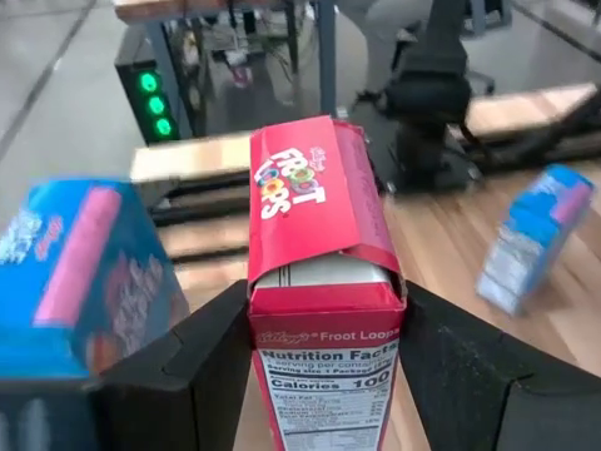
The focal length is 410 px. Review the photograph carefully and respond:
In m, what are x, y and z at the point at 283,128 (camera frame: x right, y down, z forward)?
(-0.005, -0.031, 0.130)

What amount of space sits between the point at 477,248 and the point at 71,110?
2.748 metres

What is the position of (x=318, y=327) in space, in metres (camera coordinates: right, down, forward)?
(0.004, 0.024, 0.094)

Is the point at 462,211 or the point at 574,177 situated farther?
the point at 462,211

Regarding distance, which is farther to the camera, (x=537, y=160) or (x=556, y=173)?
(x=537, y=160)

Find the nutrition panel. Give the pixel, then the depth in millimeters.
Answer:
[324, 382], 112 millimeters

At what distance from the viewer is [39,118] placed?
2488mm

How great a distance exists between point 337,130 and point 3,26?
4.920 m

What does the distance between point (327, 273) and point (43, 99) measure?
321.0cm

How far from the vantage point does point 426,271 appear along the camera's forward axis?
0.446 metres

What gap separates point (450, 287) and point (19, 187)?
7.384ft

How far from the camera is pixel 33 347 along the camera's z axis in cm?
10.8

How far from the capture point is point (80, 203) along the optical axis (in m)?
0.138

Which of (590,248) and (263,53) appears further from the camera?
(263,53)

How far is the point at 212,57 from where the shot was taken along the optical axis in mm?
2410

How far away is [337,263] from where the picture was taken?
93mm

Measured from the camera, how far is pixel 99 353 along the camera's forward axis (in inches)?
4.86

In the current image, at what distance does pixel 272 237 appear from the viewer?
96 mm
